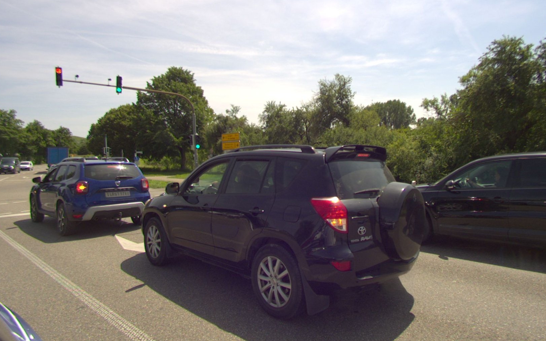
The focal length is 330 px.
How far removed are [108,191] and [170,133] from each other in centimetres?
4031

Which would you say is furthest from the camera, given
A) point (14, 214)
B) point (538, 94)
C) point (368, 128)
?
point (368, 128)

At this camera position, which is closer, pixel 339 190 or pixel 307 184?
pixel 339 190

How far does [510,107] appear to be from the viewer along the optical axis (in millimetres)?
13770

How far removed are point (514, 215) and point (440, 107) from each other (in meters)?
15.3

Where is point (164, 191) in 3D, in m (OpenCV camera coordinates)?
(-1.67, 0.32, 5.21)

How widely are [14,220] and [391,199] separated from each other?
10813 millimetres

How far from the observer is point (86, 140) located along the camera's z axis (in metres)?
51.5

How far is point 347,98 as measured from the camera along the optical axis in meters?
24.8

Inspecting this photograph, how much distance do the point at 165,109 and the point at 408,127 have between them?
32.7 m

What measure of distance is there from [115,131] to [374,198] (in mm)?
52109

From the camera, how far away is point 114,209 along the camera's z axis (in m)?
7.34

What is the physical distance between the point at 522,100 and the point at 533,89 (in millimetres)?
642

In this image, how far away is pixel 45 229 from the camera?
811cm

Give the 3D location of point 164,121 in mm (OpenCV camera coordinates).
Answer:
(-14864, -6599, 46439)

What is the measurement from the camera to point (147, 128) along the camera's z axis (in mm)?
42581

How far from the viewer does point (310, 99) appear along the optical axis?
23.2 meters

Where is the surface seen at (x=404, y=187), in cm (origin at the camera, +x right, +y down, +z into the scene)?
(123, 15, 309)

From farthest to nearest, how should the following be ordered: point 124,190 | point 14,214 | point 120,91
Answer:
1. point 120,91
2. point 14,214
3. point 124,190

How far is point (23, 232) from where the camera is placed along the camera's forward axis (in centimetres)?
784

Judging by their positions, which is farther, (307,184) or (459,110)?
(459,110)

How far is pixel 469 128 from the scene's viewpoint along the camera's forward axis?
57.7ft

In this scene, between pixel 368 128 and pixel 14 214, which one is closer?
pixel 14 214
